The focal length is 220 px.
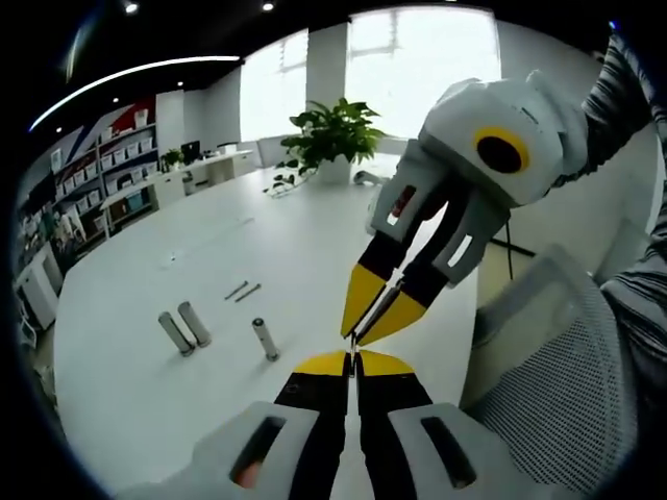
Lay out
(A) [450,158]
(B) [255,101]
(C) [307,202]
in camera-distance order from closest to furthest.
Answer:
(A) [450,158] → (C) [307,202] → (B) [255,101]

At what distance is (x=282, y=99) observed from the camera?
2.78 meters

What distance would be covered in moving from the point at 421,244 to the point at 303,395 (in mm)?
437

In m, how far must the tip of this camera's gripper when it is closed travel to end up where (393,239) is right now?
0.07

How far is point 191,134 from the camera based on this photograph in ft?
11.71

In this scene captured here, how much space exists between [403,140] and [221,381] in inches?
102.24

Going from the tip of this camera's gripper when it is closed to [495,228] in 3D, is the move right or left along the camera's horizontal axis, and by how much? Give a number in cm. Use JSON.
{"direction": "right", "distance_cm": 8.8}

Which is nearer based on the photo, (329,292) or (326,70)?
(329,292)

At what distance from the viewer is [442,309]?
0.981 ft

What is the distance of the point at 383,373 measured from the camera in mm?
82

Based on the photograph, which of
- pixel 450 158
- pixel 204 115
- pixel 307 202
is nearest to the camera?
pixel 450 158

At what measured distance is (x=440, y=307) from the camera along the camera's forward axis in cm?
30.2

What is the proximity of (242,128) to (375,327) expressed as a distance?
4.66m

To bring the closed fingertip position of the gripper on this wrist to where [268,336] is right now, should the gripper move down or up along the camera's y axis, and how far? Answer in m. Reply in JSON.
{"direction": "down", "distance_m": 0.027}

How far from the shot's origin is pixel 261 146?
144.3 cm

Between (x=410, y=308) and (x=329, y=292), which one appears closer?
(x=410, y=308)

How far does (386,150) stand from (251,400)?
2617 millimetres

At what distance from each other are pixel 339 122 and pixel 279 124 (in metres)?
3.02

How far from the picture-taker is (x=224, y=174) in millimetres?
2837

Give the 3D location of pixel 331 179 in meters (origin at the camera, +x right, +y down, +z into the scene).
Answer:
(-0.064, -0.313, 0.872)

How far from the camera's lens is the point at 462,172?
10.9 centimetres

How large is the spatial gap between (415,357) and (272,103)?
399.4cm

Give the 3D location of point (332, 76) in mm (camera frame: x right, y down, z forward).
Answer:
(-183, -2259, 2106)

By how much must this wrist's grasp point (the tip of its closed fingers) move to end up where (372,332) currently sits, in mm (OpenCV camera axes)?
(12, -12, 12)

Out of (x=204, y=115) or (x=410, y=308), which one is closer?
(x=410, y=308)

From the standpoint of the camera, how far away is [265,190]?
2.347ft

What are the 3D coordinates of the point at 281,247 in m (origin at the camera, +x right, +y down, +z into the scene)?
(-0.136, -0.017, 0.444)
